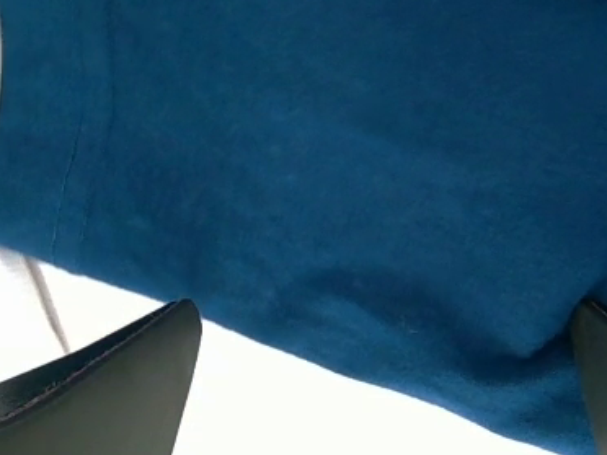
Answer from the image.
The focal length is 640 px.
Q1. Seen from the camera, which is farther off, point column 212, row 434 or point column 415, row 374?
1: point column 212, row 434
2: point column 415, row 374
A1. 1

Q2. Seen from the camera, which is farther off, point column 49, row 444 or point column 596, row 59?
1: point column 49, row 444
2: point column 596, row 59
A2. 2

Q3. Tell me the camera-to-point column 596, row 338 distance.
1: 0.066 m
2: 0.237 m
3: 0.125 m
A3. 3

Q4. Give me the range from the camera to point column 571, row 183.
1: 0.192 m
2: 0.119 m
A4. 2

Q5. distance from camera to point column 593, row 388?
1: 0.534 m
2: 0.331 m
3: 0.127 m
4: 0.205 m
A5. 3

